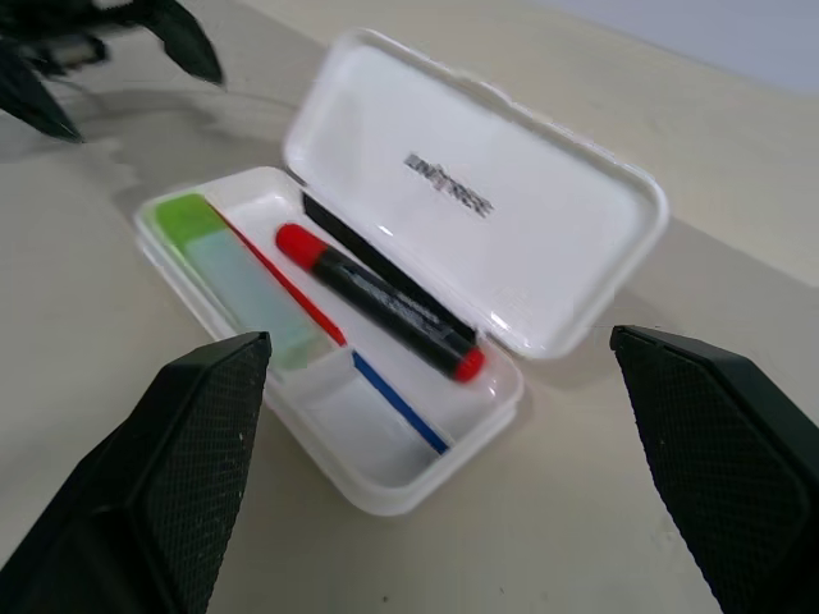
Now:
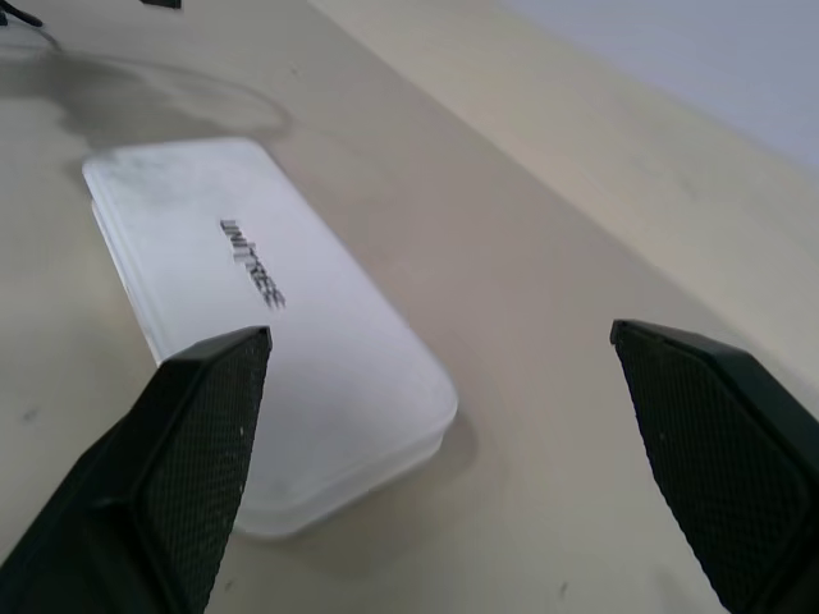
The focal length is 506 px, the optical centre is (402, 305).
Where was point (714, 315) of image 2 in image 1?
[709, 247]
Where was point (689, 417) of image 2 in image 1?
on the gripper
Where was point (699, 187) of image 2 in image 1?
[661, 121]
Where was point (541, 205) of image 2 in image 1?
hidden
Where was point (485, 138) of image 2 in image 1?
hidden
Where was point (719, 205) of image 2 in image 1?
[684, 135]
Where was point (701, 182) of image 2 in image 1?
[662, 115]
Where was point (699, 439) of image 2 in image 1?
on the gripper
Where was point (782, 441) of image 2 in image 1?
on the gripper
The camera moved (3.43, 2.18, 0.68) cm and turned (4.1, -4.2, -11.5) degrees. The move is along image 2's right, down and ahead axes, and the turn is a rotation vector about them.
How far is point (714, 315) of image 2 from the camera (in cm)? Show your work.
Same point in image 1: (709, 247)
Lens distortion: small
With the camera's turn undone = (709, 247) rotated by (-4.1, 4.2, 11.5) degrees = (764, 350)
Shift in x = 764 - 714 = 50 px
Pixels from centre = 764 - 402 = 362 px
Depth = (focal length · move right - pixels from centre · move ahead) / shift = (506 · 3.43 - 362 · 0.68) / 50 = (1735.58 - 246.16) / 50 = 1489.42 / 50 = 29.8 cm
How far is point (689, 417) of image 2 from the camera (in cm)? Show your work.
Same point in image 1: it moves with the camera, so can't triangulate
Estimated depth ≈ 7.6 cm
